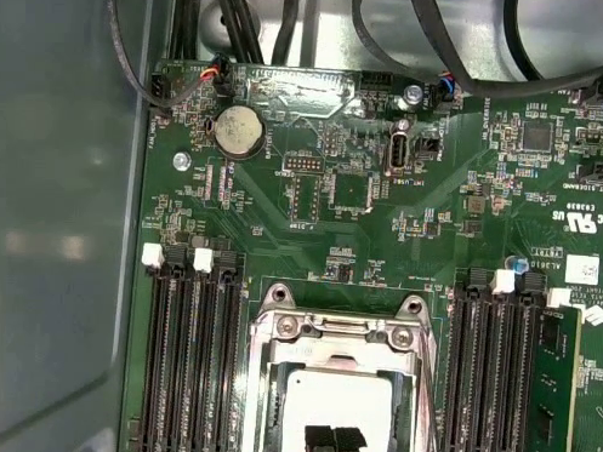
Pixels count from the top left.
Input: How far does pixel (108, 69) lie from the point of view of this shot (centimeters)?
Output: 17.5 centimetres
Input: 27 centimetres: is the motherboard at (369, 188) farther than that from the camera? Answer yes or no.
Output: no
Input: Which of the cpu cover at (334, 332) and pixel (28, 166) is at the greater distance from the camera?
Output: the cpu cover at (334, 332)
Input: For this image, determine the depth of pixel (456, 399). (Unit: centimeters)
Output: 19.1 centimetres
